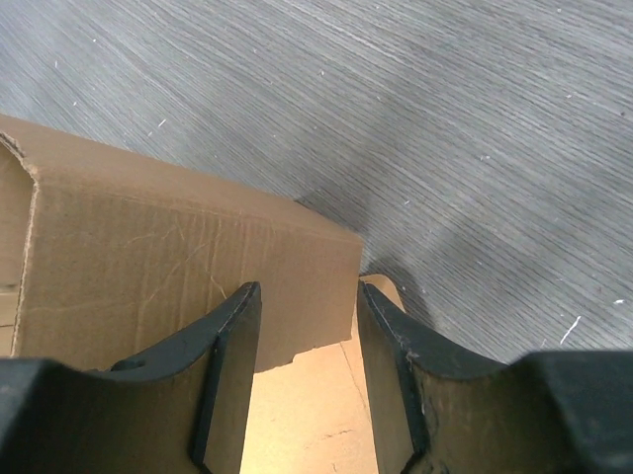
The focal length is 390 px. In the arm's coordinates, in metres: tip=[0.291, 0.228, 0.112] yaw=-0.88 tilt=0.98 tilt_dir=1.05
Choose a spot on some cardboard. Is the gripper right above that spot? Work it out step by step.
Cardboard: at (124, 244)
Where the gripper would land: (384, 273)
Gap right in the picture ≈ -0.019 m
Gap up in the picture ≈ 0.017 m
Picture right, in the arm's axes = (cos(yaw), sin(yaw)) = (cos(-0.88), sin(-0.88)) = (0.637, -0.771)
Picture up, in the arm's axes = (-sin(yaw), cos(yaw)) = (0.771, 0.637)
Move = gap right * picture right + gap up * picture up = -0.019 * (0.637, -0.771) + 0.017 * (0.771, 0.637) = (0.001, 0.025) m
Target = tip + move = (0.291, 0.228) + (0.001, 0.025) = (0.292, 0.253) m
Distance to move = sqrt(0.001^2 + 0.025^2) = 0.025 m
Lined up (within 0.02 m)? 0.025 >= 0.02, so no
